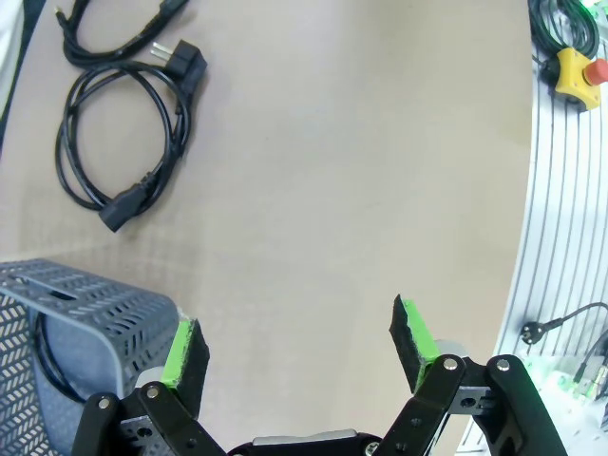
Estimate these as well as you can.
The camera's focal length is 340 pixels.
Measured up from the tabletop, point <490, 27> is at 0.0 centimeters.
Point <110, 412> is 22.1 centimeters above the tabletop.
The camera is 29.5 centimeters above the tabletop.
